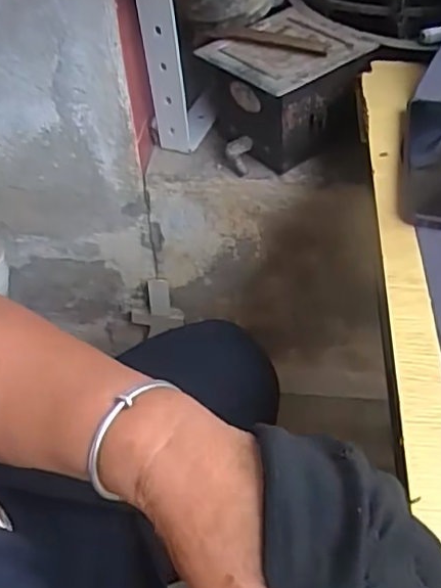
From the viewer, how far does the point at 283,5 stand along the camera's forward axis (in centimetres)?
70.4

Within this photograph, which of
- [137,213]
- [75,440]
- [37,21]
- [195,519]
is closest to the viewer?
[195,519]

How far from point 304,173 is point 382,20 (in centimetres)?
17.9

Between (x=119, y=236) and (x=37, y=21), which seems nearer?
(x=37, y=21)

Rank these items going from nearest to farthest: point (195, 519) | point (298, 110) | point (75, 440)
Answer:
point (195, 519)
point (75, 440)
point (298, 110)

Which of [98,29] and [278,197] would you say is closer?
[98,29]

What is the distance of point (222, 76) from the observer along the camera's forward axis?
703 mm

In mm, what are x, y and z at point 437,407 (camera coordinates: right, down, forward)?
(128, 67, 373)

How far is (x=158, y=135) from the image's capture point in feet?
2.276

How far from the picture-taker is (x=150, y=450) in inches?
10.73

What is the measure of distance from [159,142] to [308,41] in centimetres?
19.8

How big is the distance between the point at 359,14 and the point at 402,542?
0.563 m

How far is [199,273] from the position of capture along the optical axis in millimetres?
778

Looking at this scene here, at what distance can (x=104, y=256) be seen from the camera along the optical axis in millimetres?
769

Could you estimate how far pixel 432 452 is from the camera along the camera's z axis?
35.6 cm

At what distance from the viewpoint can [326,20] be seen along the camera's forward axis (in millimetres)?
661

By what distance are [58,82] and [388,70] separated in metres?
0.333

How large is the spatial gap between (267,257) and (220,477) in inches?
19.71

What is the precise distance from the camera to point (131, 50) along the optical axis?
2.039 feet

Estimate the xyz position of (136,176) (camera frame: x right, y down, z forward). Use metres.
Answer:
(-0.092, -0.130, 0.676)

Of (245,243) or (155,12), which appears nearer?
(155,12)

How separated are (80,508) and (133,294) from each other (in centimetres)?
40.5

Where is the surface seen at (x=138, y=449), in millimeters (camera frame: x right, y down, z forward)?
(-35, 66, 273)
